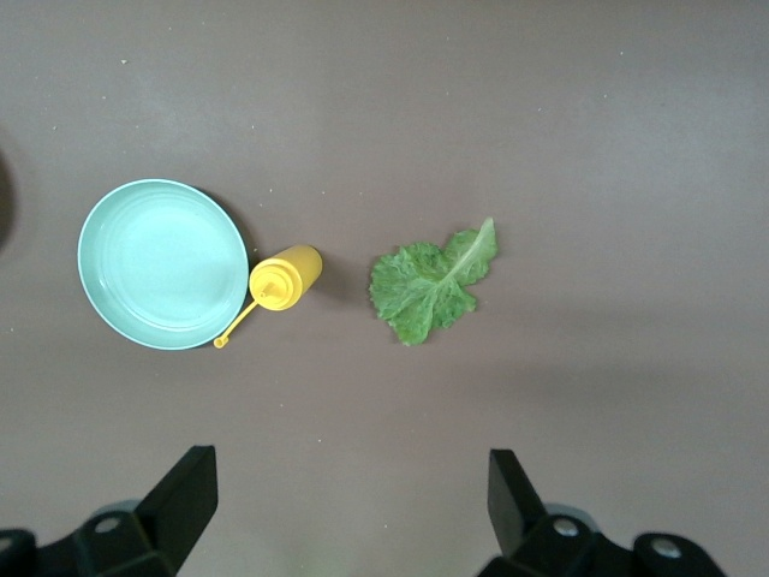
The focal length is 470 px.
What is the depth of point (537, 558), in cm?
9.4
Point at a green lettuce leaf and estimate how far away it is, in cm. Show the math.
Location: (417, 293)
Edges: (375, 306), (488, 269)
Span in pixels = sqrt((488 - 375)**2 + (306 - 269)**2) = 119 px
Real span ~ 13.8 cm
Distance from the camera = focal length * real span / span in pixels = 470 * 13.8 / 119 = 54.5 cm
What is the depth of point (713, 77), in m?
0.503
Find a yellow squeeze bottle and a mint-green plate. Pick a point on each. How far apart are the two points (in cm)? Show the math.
Yellow squeeze bottle: pixel (279, 281), depth ~ 40.3 cm
Mint-green plate: pixel (161, 251), depth ~ 54.8 cm
Offset in the image plane ~ 17.8 cm
Depth offset = 54.8 - 40.3 = 14.5 cm
Distance = sqrt(offset in the image plane**2 + depth offset**2) = sqrt(17.8**2 + 14.5**2) = 23.0 cm
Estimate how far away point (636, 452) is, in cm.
59.4
